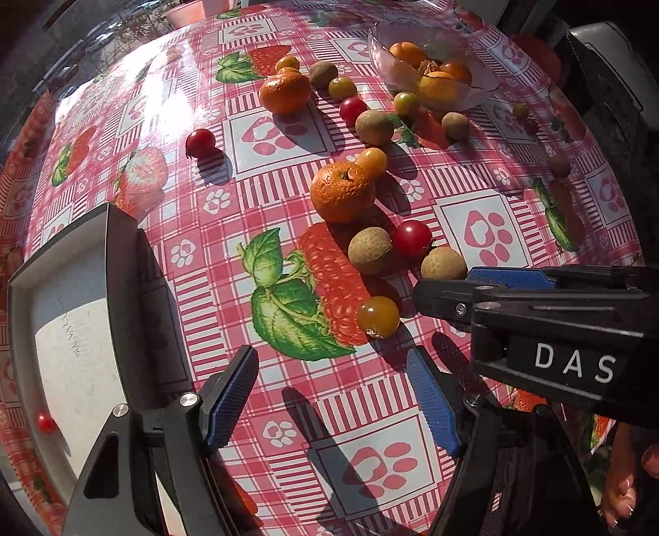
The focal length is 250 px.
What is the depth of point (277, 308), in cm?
14.0
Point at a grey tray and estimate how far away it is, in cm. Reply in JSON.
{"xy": [120, 289], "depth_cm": 11.0}
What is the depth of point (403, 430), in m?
0.13
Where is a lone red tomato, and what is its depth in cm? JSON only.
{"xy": [200, 143], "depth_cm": 14.0}
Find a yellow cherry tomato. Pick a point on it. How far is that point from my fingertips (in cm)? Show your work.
Where the fingertips would meet: pixel (331, 348), depth ~ 13.1 cm
Yellow cherry tomato: pixel (378, 316), depth ~ 12.4 cm
Forward = object depth - fingertip depth = 12.4 - 13.1 = -0.7 cm
Right of the fingertips ~ 2.3 cm
Down from the fingertips ~ -1.7 cm
Straight-line distance = sqrt(forward**2 + right**2 + down**2) = sqrt((-0.7)**2 + 2.3**2 + (-1.7)**2) = 2.9 cm
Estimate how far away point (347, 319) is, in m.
0.14
